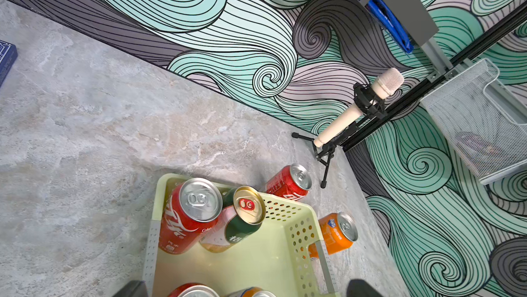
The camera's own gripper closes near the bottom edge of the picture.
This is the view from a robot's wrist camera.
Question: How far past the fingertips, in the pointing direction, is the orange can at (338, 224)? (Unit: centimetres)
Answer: The orange can at (338, 224) is 24cm ahead.

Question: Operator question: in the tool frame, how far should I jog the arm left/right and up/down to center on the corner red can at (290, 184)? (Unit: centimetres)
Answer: Move the gripper 8cm right and 10cm down.

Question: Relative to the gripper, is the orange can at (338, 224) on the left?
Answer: nope

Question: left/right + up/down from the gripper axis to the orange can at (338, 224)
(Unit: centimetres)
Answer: Go 17cm right and 16cm down.

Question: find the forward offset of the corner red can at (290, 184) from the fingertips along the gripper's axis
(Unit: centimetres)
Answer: About 27cm, forward only.

